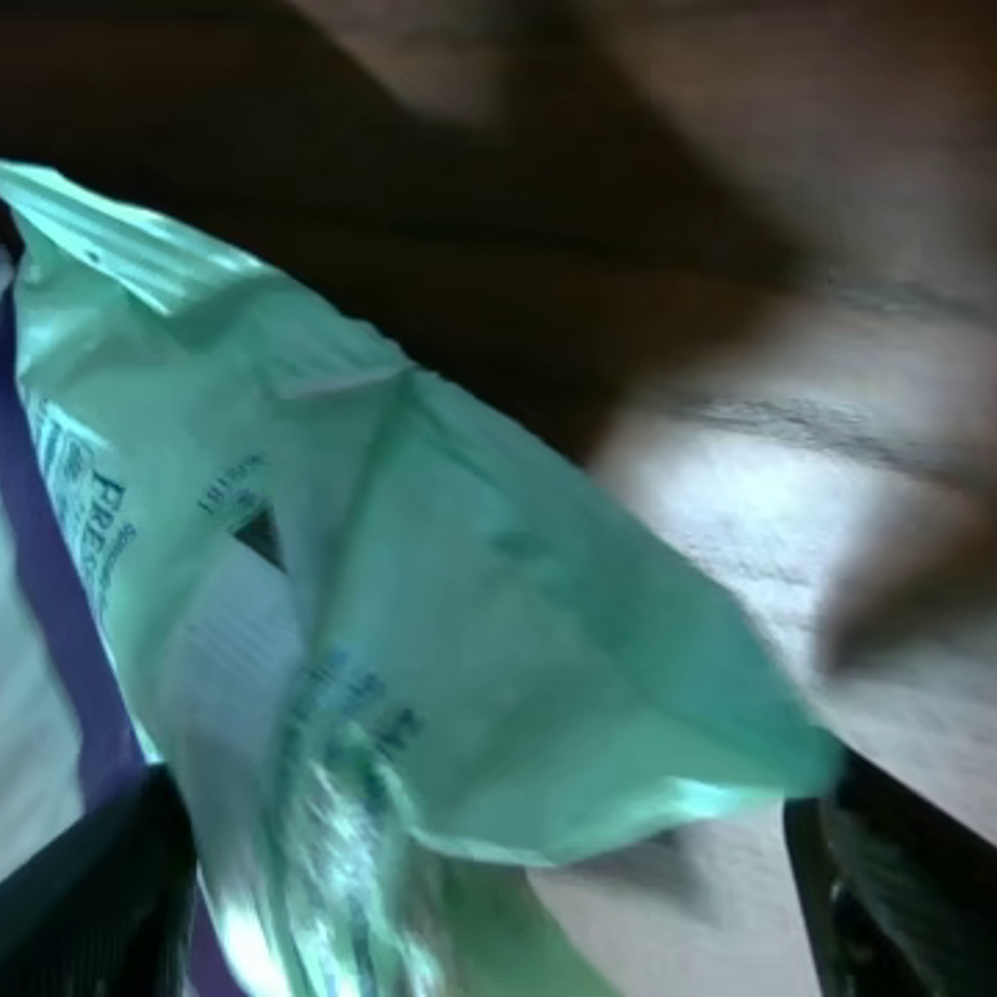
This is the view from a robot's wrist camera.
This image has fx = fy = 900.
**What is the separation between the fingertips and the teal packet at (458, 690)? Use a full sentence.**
The straight-line distance between the gripper tips and the teal packet at (458, 690) is 2.2cm.

